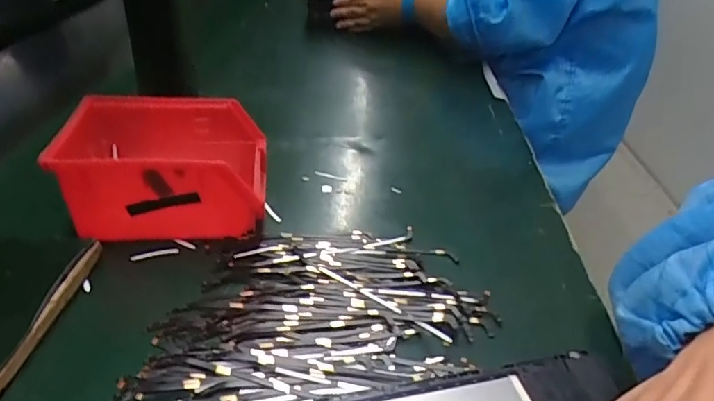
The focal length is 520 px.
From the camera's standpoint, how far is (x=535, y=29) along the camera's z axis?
2.375ft

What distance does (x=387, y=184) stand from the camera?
18.47 inches

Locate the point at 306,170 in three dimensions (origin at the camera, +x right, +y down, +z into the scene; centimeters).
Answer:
(-4.7, -2.8, 48.3)

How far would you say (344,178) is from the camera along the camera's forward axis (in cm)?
48.0

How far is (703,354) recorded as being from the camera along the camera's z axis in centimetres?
17.8

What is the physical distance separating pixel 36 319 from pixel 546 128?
724mm

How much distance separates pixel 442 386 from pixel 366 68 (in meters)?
0.61

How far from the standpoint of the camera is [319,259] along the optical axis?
375 mm

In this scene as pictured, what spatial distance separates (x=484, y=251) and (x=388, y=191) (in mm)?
103

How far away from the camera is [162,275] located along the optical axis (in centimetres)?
36.1

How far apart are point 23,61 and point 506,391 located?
256.3cm

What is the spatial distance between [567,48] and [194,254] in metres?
0.63

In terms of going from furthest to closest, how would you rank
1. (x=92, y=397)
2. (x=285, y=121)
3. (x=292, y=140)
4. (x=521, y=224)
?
(x=285, y=121)
(x=292, y=140)
(x=521, y=224)
(x=92, y=397)

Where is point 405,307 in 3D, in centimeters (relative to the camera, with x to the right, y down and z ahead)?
(3.2, 7.1, 34.2)

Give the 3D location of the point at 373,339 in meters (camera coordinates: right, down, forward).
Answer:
(0.010, 0.086, 0.320)

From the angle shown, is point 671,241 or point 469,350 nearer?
point 671,241

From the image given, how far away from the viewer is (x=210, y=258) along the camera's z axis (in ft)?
1.23

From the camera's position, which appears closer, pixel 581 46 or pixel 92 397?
pixel 92 397

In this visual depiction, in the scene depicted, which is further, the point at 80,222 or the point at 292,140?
the point at 292,140

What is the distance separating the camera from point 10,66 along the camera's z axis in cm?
218.8

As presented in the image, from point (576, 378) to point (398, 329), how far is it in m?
0.11

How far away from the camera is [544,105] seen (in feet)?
2.65

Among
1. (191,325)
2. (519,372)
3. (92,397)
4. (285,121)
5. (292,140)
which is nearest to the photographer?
(519,372)
